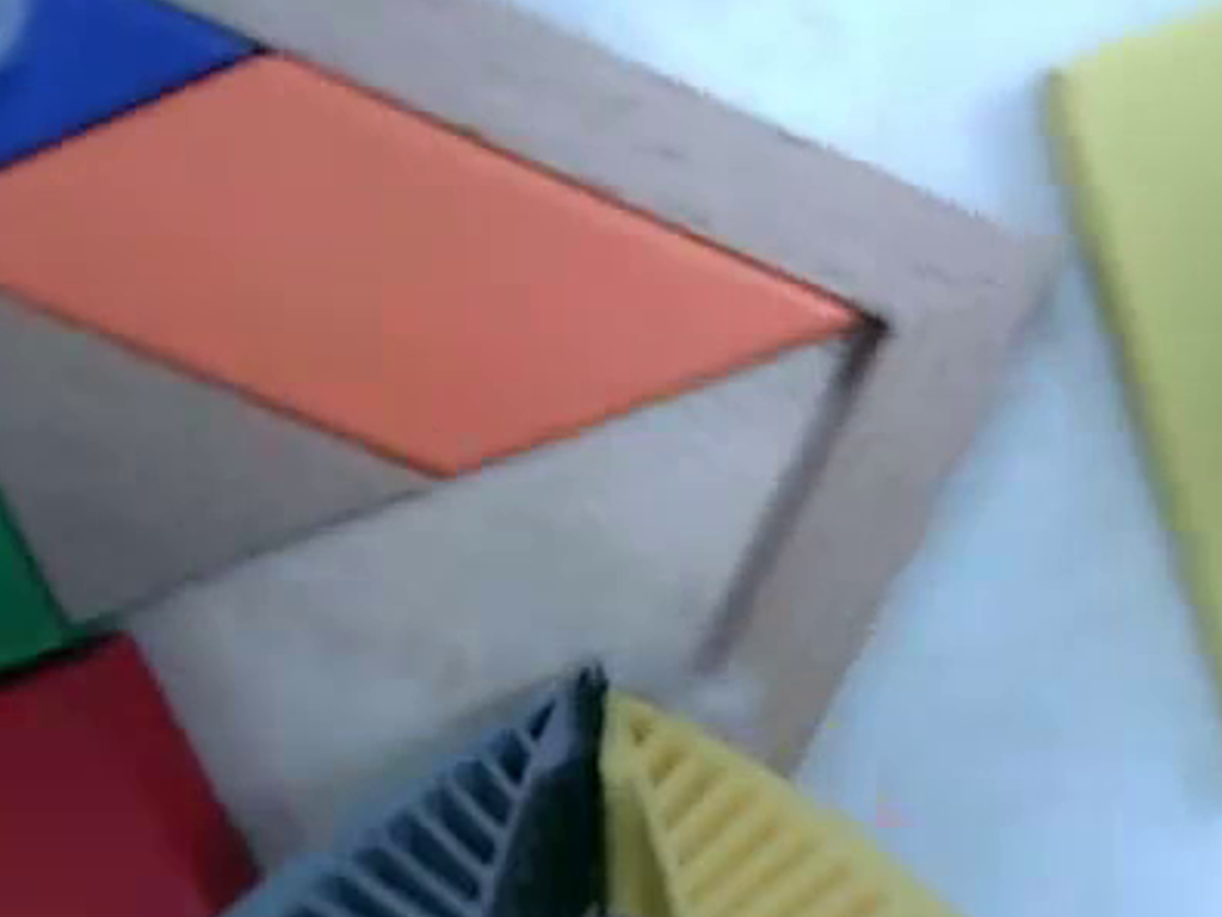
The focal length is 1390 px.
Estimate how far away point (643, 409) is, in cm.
12.3
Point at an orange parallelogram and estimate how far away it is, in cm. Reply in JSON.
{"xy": [356, 267], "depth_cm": 11.5}
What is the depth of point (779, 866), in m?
0.10
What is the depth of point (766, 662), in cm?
12.7
